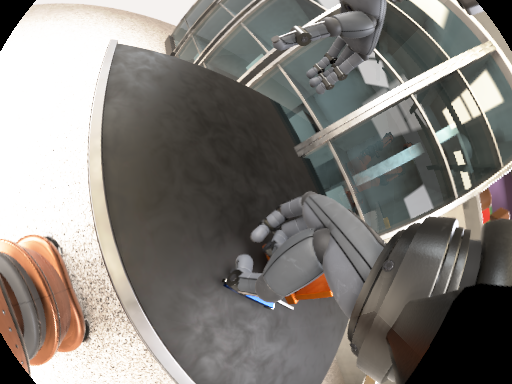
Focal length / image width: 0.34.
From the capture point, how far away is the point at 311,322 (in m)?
0.426

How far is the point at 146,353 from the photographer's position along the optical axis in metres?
0.544

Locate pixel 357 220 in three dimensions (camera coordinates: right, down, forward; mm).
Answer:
(49, 14, 74)

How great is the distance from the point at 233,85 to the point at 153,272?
2.469 ft

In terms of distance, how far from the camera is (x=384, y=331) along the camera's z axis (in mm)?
25

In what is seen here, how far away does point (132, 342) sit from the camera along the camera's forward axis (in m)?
0.531

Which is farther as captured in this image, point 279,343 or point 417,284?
point 279,343

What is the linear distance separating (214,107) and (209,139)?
15.2 centimetres

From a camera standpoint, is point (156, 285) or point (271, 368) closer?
point (156, 285)

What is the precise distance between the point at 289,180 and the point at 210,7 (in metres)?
2.158

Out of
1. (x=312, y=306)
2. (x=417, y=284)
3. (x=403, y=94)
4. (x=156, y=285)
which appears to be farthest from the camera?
(x=403, y=94)

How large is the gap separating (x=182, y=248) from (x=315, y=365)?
22.44 inches

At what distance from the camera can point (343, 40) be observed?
0.421 feet

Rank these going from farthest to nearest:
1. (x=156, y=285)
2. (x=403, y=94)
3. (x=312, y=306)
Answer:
(x=403, y=94) → (x=312, y=306) → (x=156, y=285)

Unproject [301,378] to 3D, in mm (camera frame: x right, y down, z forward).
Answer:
(132, 540, 289)

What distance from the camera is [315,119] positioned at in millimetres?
794

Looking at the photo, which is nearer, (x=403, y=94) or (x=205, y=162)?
(x=205, y=162)

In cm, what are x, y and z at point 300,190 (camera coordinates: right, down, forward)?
(18.3, -0.6, 70.9)

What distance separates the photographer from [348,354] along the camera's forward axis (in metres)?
1.539

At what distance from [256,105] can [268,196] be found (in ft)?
1.570

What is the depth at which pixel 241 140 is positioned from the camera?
53.8 cm

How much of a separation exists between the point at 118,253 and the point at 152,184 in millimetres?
136

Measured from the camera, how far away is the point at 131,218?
0.226 m
